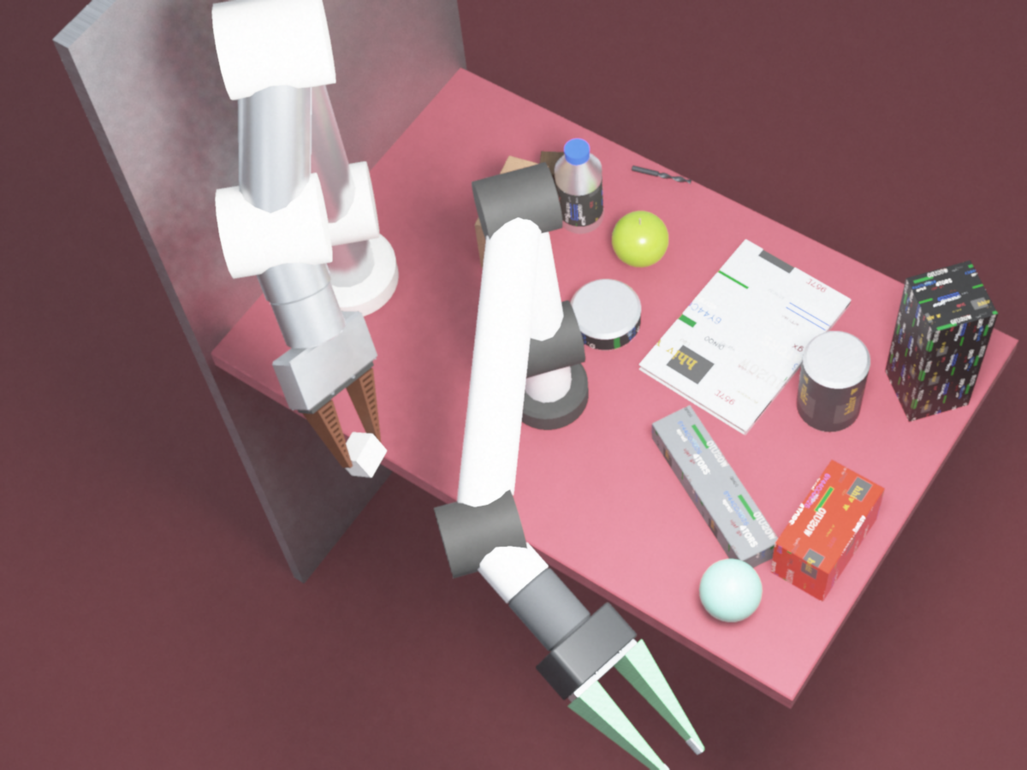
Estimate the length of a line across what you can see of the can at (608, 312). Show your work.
True span ≈ 8.8 cm
Edges: (598, 280), (620, 348)
Apparent span = √((620 - 598)² + (348 - 280)²) = 71 px
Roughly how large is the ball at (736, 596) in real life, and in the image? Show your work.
True span ≈ 6.6 cm
Edges: (708, 568), (752, 612)
Apparent span = √((752 - 708)² + (612 - 568)²) = 62 px
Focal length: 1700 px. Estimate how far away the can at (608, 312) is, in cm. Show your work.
Distance from the camera = focal length · true span / apparent span = 1700 · 8.8 / 71 = 210.7 cm
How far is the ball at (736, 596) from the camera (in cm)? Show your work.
Distance from the camera = focal length · true span / apparent span = 1700 · 6.6 / 62 = 181.0 cm
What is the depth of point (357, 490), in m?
2.651
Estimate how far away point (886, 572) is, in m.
2.588
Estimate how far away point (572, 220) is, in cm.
209.7
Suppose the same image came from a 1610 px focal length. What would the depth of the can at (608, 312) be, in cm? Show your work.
Distance from the camera = focal length · true span / apparent span = 1610 · 8.8 / 71 = 199.5 cm
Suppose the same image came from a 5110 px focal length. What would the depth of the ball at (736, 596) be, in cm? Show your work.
Distance from the camera = focal length · true span / apparent span = 5110 · 6.6 / 62 = 544.0 cm
